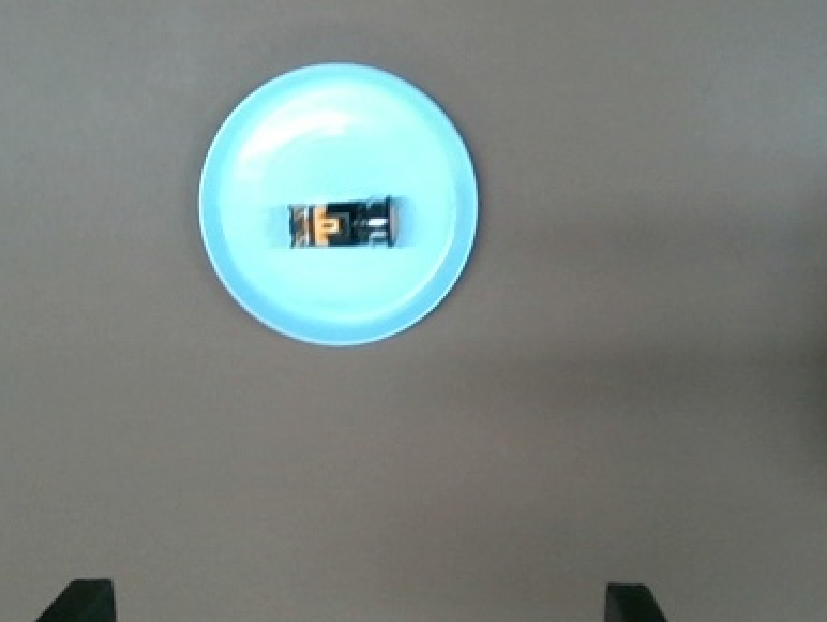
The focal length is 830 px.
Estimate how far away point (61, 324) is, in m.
0.59
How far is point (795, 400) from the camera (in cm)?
59.2
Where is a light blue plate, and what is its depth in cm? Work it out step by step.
Pixel: (331, 134)
Edges: (338, 65), (338, 344)
Size in pixels = 344 - 65 = 279 px
Actual size ≈ 18.6 cm
Distance = focal length * actual size / size in pixels = 830 * 18.6 / 279 = 55.3 cm
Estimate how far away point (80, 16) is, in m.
0.55
